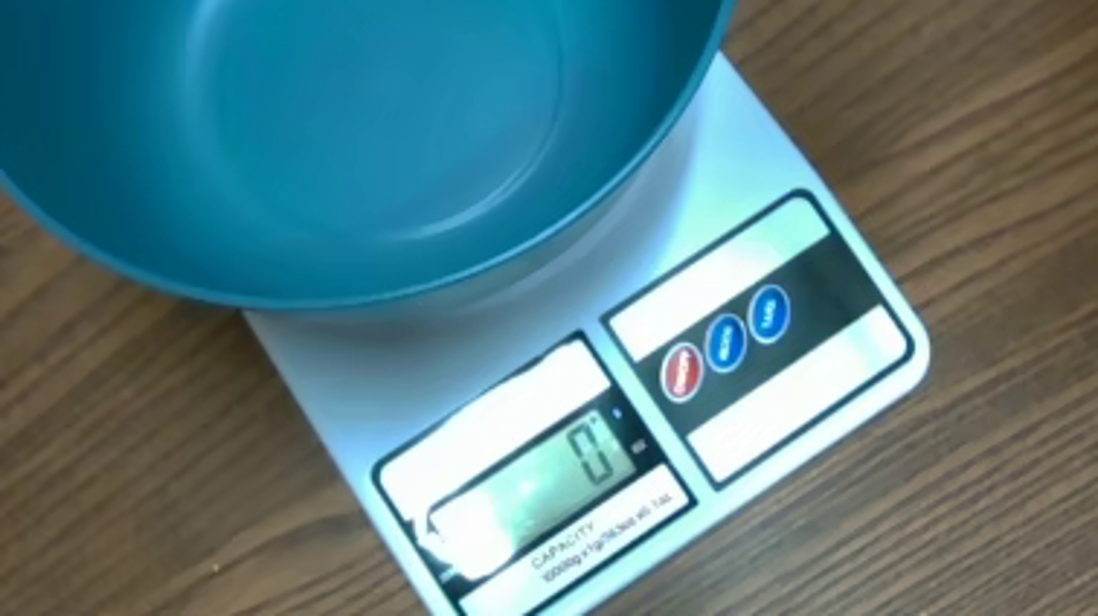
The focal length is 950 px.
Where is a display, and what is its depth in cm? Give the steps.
Position in the image: (573, 466)
Edge pixels: (442, 553), (618, 440)
Size in pixels = √((618 − 442)² + (553 − 440)²) = 209 px
True size ≈ 5.4 cm
Depth = focal length × true size ÷ size in pixels = 950 × 5.4 ÷ 209 = 24.5 cm
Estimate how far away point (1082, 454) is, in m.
0.26
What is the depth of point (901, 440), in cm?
26.5
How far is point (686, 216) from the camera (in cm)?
25.7
